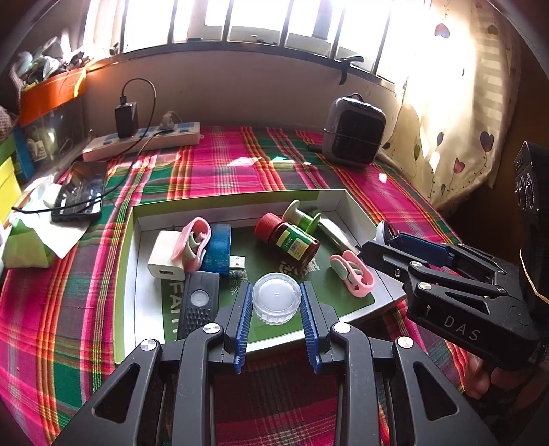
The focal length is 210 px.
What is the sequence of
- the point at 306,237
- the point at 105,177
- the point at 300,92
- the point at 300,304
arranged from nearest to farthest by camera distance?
the point at 300,304 → the point at 306,237 → the point at 105,177 → the point at 300,92

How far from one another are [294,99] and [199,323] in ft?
1.774

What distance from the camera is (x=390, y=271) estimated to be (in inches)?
4.82

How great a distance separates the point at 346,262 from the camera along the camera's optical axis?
188mm

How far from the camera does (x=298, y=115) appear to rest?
1.632 feet

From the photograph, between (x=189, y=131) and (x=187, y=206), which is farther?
(x=189, y=131)

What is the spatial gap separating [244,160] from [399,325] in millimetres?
323

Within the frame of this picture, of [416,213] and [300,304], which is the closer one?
[300,304]

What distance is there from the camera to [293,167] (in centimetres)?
34.1

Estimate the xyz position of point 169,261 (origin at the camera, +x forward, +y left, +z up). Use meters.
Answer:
(0.153, 0.083, -0.022)

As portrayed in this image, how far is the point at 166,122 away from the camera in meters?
0.339

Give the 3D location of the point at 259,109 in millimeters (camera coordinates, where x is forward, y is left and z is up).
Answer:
(471, 37, 313)

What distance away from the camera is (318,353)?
70 mm

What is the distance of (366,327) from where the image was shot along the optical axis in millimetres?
163

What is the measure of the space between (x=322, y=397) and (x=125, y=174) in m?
0.374

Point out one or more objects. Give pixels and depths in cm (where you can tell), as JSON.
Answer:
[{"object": "phone", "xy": [81, 196]}, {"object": "white charger", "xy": [165, 257], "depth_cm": 15.5}, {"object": "green spool", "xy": [299, 214], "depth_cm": 21.0}, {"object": "green box", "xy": [127, 274], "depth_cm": 13.9}, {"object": "red-capped brown bottle", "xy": [288, 238], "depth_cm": 18.1}, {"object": "blue USB stick", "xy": [216, 249], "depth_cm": 17.8}]

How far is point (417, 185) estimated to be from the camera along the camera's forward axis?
0.516 meters

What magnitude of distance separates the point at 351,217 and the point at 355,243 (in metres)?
0.038
